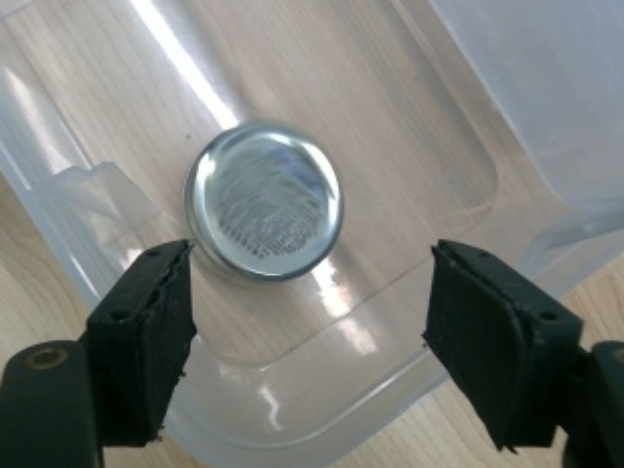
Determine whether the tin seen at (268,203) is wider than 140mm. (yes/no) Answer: No.
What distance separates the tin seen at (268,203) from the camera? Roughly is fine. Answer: 20cm.
